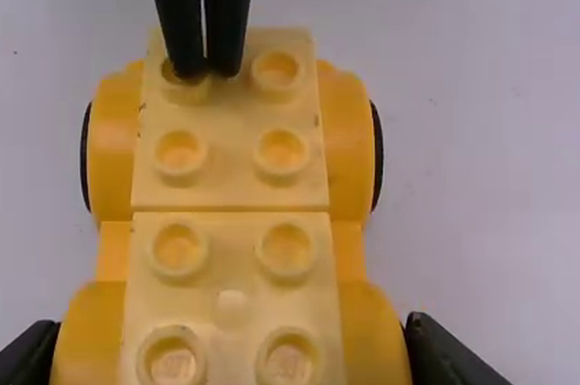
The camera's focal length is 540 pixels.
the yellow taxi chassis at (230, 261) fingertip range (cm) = 2
